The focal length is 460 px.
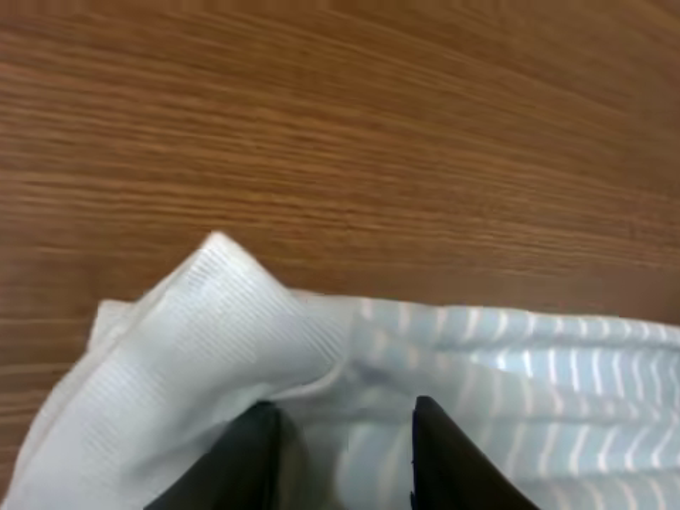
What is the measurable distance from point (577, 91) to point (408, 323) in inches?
6.00

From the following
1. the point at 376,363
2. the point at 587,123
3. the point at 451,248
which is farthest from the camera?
the point at 587,123

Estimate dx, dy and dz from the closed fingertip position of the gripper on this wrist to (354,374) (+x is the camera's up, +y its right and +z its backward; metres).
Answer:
(0.005, 0.003, -0.018)

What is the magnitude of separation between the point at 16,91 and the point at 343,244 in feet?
0.276

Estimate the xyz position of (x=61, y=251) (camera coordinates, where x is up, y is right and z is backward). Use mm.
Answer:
(1, -58, -97)

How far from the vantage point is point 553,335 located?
147mm

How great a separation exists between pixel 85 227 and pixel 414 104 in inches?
4.27

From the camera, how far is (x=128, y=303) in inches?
3.89

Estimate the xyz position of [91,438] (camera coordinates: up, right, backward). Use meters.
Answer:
(-0.034, -0.047, -0.086)

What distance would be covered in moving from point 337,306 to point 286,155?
4.5 cm

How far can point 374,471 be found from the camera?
0.111 m

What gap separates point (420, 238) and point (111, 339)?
0.087m

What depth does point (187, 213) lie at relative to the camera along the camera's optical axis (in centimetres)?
11.1

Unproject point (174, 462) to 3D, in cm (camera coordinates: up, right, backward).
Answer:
(-4.2, -3.3, -9.2)

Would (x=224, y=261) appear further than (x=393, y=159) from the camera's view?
No

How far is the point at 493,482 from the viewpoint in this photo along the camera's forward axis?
61 mm

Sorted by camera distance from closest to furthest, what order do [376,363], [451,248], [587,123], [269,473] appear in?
[269,473]
[376,363]
[451,248]
[587,123]

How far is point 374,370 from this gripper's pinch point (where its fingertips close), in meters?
0.022

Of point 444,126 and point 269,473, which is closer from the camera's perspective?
point 269,473

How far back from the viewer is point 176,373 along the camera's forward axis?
0.306ft

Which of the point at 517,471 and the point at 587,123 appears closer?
the point at 517,471

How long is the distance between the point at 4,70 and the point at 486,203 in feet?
0.453

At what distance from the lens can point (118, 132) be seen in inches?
4.33

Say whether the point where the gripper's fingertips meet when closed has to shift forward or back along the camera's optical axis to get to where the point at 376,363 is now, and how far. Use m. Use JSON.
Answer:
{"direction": "forward", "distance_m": 0.019}

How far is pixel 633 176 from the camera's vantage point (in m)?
0.204

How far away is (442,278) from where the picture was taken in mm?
138

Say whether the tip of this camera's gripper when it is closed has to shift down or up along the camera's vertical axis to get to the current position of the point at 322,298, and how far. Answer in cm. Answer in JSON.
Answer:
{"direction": "up", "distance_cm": 2.3}
